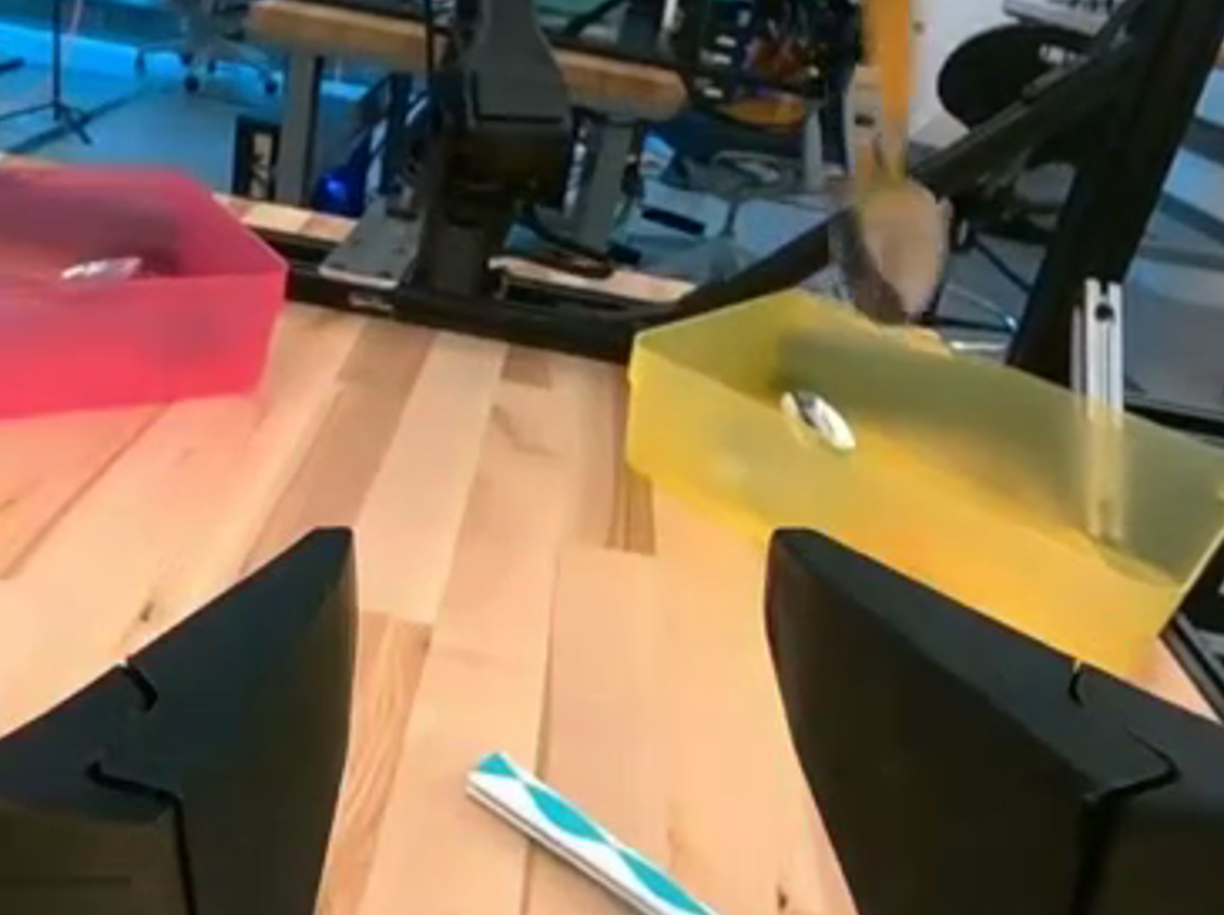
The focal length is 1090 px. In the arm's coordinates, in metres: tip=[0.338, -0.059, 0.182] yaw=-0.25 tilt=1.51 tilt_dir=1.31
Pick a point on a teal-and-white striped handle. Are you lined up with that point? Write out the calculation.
Teal-and-white striped handle: pixel (508, 785)
Going straight down, the gripper lands: below the picture
Gap right in the picture ≈ 0.036 m
Gap up in the picture ≈ 0.163 m
Picture right, in the arm's axes = (cos(yaw), sin(yaw)) = (cos(-0.25), sin(-0.25)) = (0.969, -0.247)
Picture up, in the arm's axes = (-sin(yaw), cos(yaw)) = (0.247, 0.969)
Move = gap right × picture right + gap up × picture up = 0.036 × (0.969, -0.247) + 0.163 × (0.247, 0.969) = (0.075, 0.149) m
Target = tip + move = (0.338, -0.059) + (0.075, 0.149) = (0.413, 0.090) m
Length of the move = √(0.075² + 0.149²) = 0.167 m
Lined up (within 0.02 m)? 0.167 ≥ 0.02, so no
